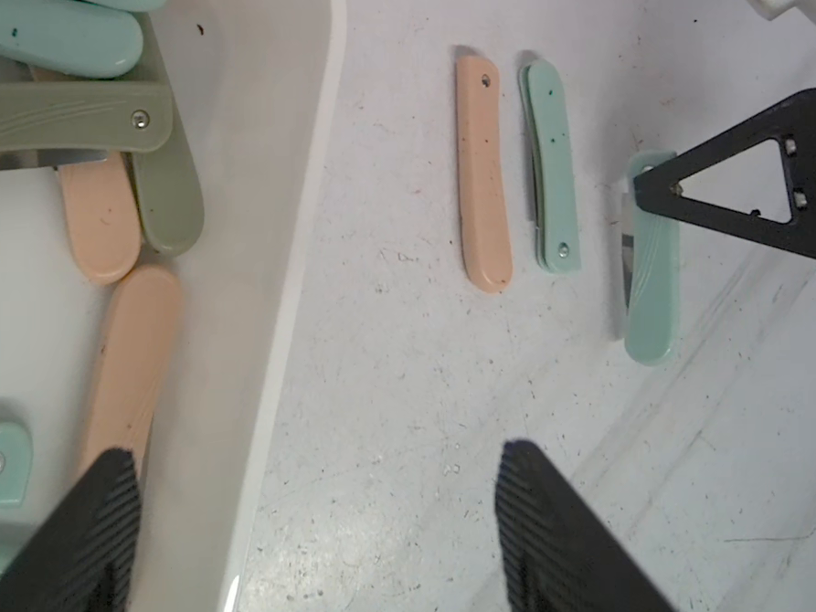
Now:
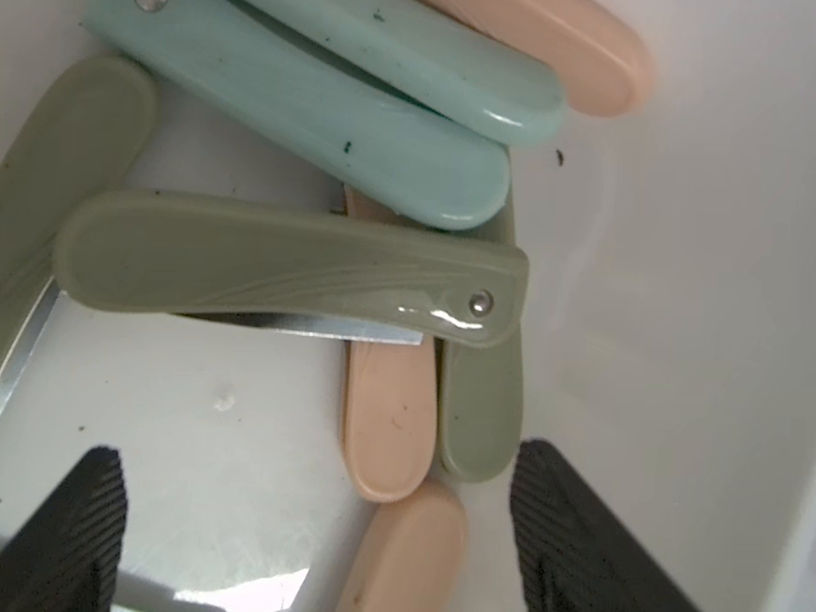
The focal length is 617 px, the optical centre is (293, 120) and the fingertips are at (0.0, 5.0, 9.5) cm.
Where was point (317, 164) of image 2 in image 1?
out of view
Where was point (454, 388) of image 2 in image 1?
[145, 190]
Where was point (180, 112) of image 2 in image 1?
out of view
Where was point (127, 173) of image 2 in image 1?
out of view
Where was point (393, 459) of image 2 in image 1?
[108, 248]
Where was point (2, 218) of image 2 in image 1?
out of view
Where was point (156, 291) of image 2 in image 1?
out of view
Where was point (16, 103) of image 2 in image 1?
out of view
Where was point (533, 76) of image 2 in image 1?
out of view
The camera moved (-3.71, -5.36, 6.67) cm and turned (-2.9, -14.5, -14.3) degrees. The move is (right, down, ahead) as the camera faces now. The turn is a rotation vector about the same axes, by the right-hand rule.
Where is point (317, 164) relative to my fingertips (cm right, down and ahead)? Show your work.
Match in image 1: out of view, so can't triangulate
Depth ≈ 13.3 cm
Right of the camera = (x − centre x) × depth ÷ focal length = (317 − 293) × 13.3 ÷ 617 = 0.5 cm
Down from the camera = (y − centre y) × depth ÷ focal length = (164 − 120) × 13.3 ÷ 617 = 0.9 cm
Offset = (right, down, depth) − fingertips = (0.5, 0.9, 13.3) − (0.0, 5.0, 9.5) = (0.5, -4.1, 3.8) cm
Would closing now pinch that exact spot? no
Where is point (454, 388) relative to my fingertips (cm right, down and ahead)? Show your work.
Match in image 1: (145, 190)
Lens distortion: small
Corrected for the turn = (145, 190) rotated by (2.9, 14.5, 14.3) degrees = (294, 139)
Shift in y = 139 − 388 = -249 px
Pixels from centre = 139 − 120 = 19 px
Depth = (focal length × move down − pixels from centre × move ahead) ÷ shift = (617 × (-5.36) − 19 × 6.67) ÷ (-249) = (-3307.12 − 126.73) ÷ (-249) = -3433.85 ÷ (-249) = 13.8 cm
Right of the camera ≈ 3.6 cm
Down from the camera ≈ 5.6 cm
Offset = (right, down, depth) − fingertips = (3.6, 5.6, 13.8) − (0.0, 5.0, 9.5) = (3.6, 0.6, 4.3) cm
Would closing now pinch that exact spot? no
